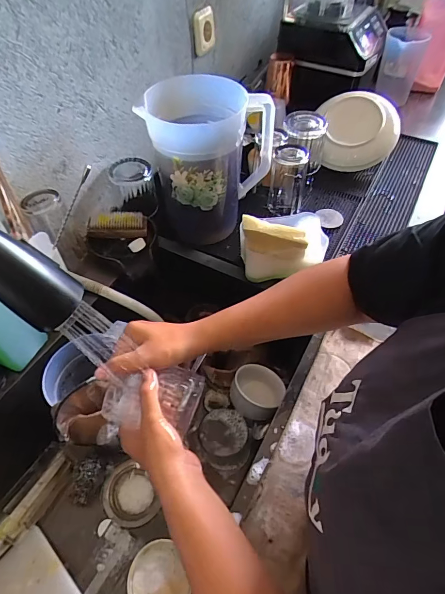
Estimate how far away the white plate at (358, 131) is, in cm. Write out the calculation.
Edges: (316, 112), (397, 112)
Real span parallel to the image plane ≈ 18.7 cm
Apparent span = 397 − 316 = 81 px
Focal length ≈ 370 px
Depth = focal length × real span ÷ apparent span = 370 × 18.7 ÷ 81 = 85.4 cm
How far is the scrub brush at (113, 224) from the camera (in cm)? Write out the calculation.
Edges: (87, 224), (147, 226)
Real span parallel to the image plane ≈ 10.9 cm
Apparent span = √((147 − 87)² + (226 − 224)²) = 60 px
Depth = focal length × real span ÷ apparent span = 370 × 10.9 ÷ 60 = 67.2 cm
